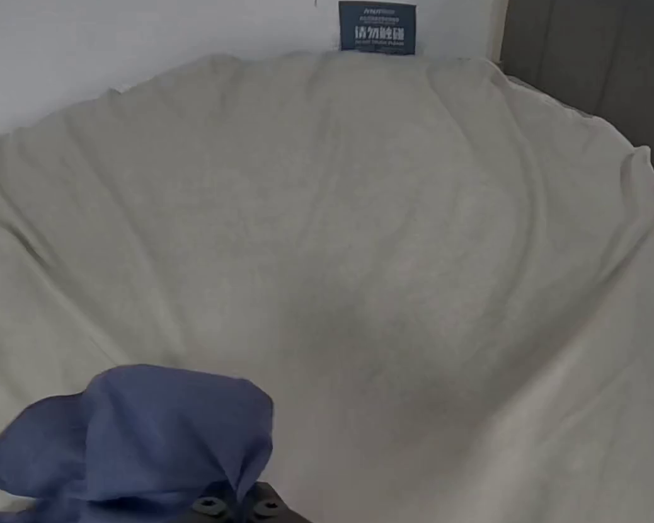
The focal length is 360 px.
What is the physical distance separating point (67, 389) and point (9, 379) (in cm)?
5.9

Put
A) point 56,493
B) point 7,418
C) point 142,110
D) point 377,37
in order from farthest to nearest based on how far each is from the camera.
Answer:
1. point 377,37
2. point 142,110
3. point 7,418
4. point 56,493

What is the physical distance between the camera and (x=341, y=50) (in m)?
0.73

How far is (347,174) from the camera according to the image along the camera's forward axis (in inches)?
13.12

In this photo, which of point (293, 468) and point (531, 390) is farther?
point (531, 390)

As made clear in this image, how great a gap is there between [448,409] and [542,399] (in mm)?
67

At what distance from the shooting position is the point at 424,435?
17.8 cm

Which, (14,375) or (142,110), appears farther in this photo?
(142,110)

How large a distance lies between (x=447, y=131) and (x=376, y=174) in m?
0.14

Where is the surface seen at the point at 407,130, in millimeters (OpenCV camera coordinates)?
(97, -151, 400)

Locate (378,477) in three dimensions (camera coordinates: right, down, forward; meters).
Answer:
(0.032, 0.108, 0.162)

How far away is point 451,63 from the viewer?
633 mm

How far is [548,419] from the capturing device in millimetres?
183

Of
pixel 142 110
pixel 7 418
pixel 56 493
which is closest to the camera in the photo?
pixel 56 493

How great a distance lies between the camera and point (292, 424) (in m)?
0.18

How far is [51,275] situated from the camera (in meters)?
0.24

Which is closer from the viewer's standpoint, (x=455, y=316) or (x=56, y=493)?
(x=56, y=493)

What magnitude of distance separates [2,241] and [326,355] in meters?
0.35

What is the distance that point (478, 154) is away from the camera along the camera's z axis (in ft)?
1.22

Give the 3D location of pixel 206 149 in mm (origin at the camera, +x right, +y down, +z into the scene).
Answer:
(-126, -128, 370)

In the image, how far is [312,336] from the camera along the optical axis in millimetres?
216

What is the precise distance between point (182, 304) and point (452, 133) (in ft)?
1.16

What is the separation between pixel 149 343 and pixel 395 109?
40.1 centimetres
